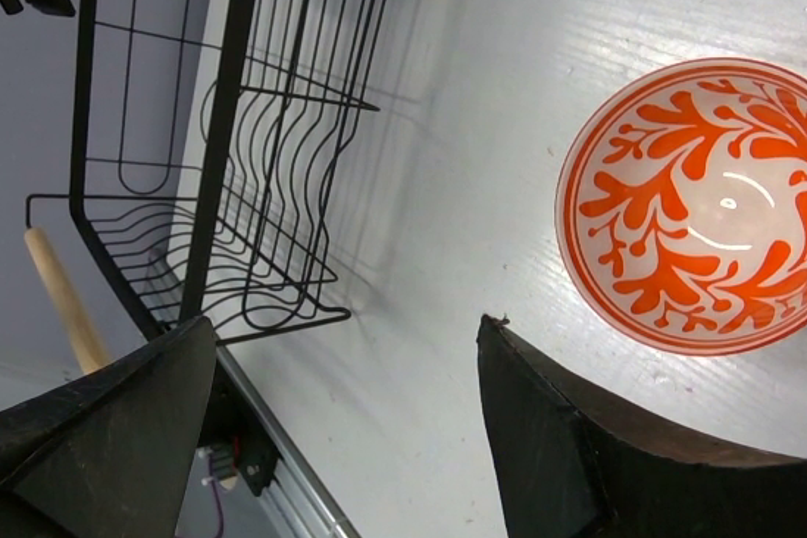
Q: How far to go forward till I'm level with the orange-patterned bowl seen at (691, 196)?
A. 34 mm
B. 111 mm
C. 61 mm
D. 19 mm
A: B. 111 mm
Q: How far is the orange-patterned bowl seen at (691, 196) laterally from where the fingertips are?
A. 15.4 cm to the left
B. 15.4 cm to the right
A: B. 15.4 cm to the right
